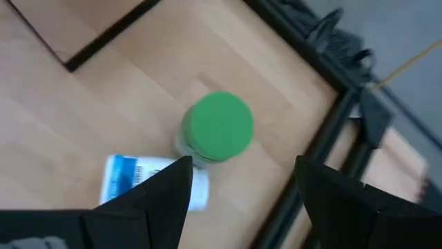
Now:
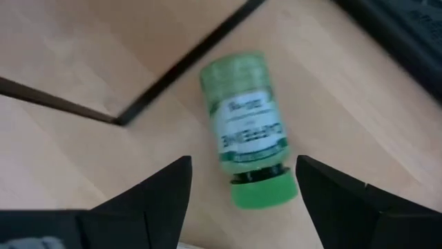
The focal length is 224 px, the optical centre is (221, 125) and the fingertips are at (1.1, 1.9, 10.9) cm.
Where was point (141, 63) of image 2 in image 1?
[83, 22]
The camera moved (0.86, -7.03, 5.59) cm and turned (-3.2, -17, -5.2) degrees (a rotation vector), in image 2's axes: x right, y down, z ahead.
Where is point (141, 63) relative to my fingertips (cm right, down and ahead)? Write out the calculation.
Same point in image 1: (83, 22)
Lens distortion: small
Corrected for the turn = (83, 22) rotated by (3.2, 17, 5.2) degrees = (169, 11)
Disparity in y = 11 - 63 = -52 px
Pixels from centre = 11 - 125 = -114 px
Depth = (focal length * move down - pixels from centre * move ahead) / disparity = (224 * (-7.03) - (-114) * 5.59) / (-52) = (-1574.72 - (-637.26)) / (-52) = -937.46 / (-52) = 18.0 cm
Right of the camera = (x - centre x) * depth / focal length = (141 - 221) * 18.0 / 224 = -6.4 cm
Down from the camera = (y - centre y) * depth / focal length = (63 - 125) * 18.0 / 224 = -5.0 cm
Offset = (right, down, depth) - fingertips = (-6.4, -5.0, 18.0) - (1.1, 1.9, 10.9) = (-7.5, -6.9, 7.1) cm
If I closed now, would that point be between the fingertips? no
